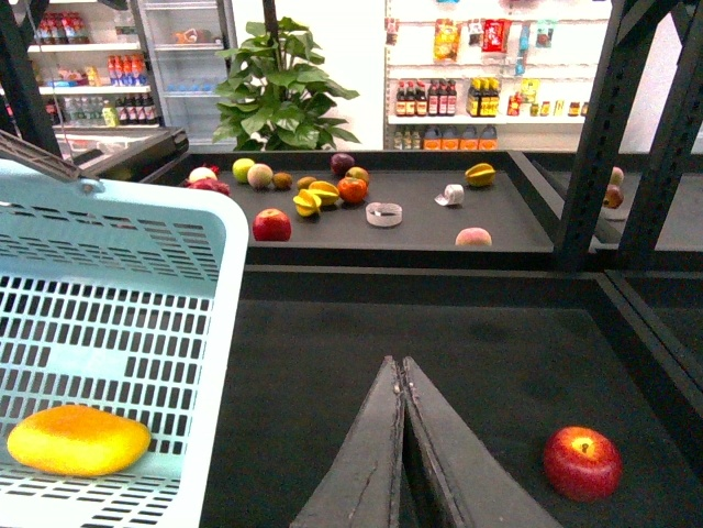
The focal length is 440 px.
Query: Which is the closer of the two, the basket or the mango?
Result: The basket sits closer.
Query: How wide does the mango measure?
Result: About 66 mm, judging by the image.
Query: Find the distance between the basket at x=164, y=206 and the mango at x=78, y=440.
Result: I'd say 240 mm.
